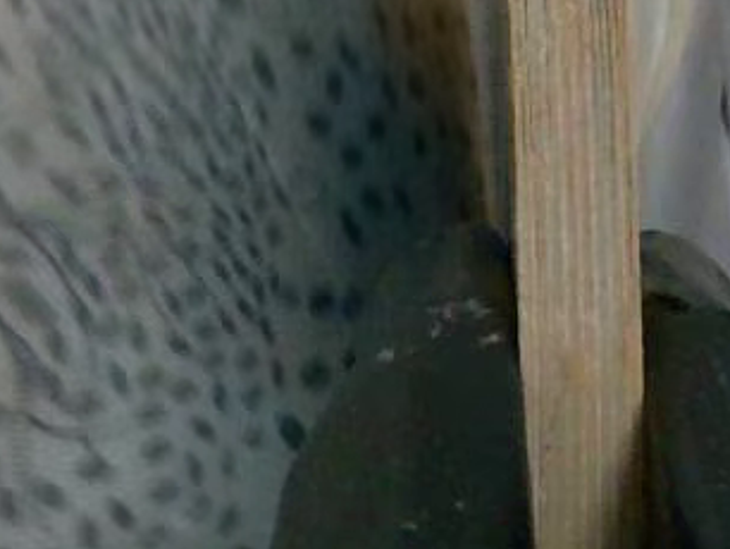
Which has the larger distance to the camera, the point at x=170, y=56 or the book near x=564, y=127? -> The point at x=170, y=56
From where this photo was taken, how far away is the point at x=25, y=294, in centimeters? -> ~12.8 centimeters
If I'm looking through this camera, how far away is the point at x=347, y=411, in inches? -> ~2.6 inches
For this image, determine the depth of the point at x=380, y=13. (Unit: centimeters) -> ~20.5 centimeters
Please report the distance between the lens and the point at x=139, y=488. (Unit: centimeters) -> ~13.4 centimeters
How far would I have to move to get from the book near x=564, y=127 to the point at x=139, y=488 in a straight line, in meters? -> ~0.087 meters
